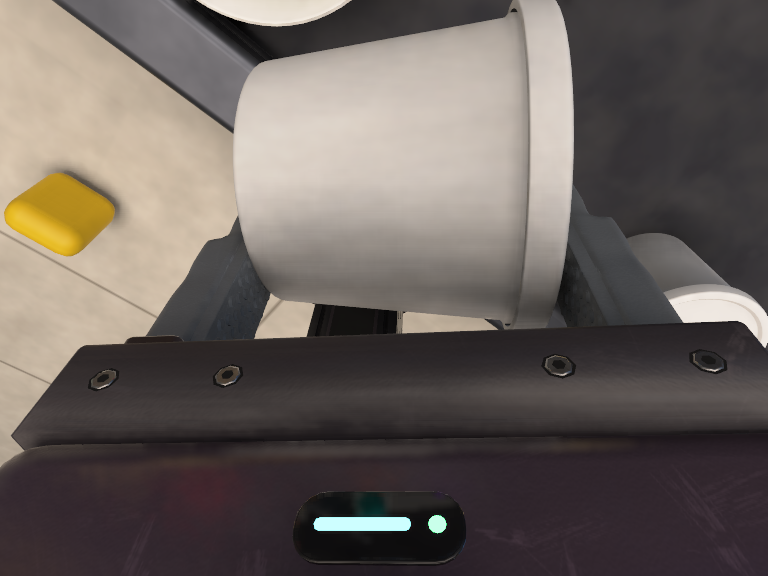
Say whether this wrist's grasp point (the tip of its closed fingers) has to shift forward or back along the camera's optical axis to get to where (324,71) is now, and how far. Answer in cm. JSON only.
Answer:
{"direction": "back", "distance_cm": 4.1}

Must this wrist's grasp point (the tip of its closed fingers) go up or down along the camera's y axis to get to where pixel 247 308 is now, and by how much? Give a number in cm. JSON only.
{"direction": "down", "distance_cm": 3.2}

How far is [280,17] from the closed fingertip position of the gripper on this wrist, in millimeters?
163

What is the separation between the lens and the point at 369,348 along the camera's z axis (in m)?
0.077

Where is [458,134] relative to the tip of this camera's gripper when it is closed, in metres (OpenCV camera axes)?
(0.009, -0.008, -0.055)

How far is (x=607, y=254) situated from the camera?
113 millimetres

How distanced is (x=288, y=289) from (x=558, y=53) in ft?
0.293

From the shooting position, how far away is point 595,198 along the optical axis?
1.176ft

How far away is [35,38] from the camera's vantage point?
3.509 ft

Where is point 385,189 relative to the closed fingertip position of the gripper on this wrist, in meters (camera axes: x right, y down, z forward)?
(-0.007, 0.003, -0.050)

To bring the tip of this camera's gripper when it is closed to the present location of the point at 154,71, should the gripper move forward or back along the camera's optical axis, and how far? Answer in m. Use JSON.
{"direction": "forward", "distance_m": 0.126}

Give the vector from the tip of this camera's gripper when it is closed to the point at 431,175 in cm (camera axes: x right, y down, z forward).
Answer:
(0.4, 0.1, -5.3)

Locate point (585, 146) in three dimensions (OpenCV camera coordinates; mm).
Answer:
(141, -99, 335)

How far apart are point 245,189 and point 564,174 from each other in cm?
7.5

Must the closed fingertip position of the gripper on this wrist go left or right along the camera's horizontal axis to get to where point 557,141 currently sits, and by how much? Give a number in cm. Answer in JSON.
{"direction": "right", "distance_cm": 2.8}

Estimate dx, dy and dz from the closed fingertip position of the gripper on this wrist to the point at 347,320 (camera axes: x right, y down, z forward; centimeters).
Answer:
(-7.3, 8.5, 70.7)

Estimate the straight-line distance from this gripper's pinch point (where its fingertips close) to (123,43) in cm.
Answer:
22.9

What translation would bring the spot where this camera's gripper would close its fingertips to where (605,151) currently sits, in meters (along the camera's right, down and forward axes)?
(0.149, -0.070, 0.175)

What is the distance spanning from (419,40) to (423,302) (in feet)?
0.221

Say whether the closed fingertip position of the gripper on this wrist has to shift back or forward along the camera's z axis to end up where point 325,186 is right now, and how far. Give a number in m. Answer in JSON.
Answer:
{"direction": "back", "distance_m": 0.047}
